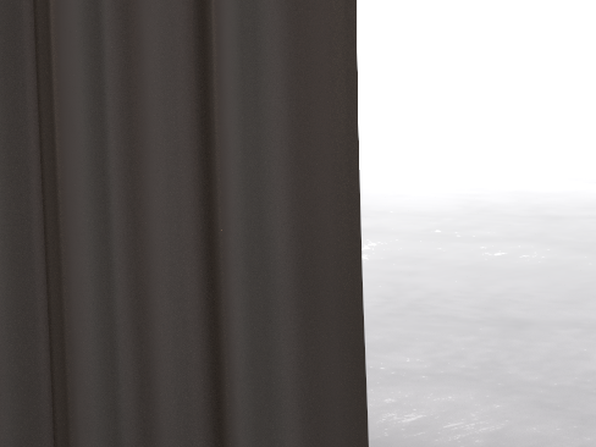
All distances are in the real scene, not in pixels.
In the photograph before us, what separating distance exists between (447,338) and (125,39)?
3.04m

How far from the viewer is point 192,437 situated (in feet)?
2.36

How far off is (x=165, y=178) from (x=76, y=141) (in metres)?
0.06

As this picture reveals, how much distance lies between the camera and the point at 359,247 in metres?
0.63

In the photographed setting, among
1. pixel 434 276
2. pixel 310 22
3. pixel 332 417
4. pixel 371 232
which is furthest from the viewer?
pixel 371 232

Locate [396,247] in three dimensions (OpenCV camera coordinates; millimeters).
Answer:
(448, 106, 5053)

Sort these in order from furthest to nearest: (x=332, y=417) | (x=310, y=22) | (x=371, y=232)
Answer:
1. (x=371, y=232)
2. (x=332, y=417)
3. (x=310, y=22)

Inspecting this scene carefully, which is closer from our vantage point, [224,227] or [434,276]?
[224,227]

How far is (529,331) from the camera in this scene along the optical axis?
12.2 ft

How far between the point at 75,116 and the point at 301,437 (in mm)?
246

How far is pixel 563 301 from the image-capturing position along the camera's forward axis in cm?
411

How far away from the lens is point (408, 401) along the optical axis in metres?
3.04

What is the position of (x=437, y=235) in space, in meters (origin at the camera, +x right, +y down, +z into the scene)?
(0.67, 0.05, 5.34)

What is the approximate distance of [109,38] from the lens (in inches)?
26.6

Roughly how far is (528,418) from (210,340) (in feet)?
7.72

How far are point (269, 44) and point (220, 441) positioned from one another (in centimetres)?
25

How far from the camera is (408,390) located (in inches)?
123

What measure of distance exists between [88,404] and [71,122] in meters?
0.18

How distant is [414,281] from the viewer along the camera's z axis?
4400 mm

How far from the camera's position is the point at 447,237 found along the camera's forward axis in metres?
5.28

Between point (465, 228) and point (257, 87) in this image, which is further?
point (465, 228)

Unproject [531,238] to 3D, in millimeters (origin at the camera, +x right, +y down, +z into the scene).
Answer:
(1098, 66, 5249)

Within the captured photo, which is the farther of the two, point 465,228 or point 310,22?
point 465,228
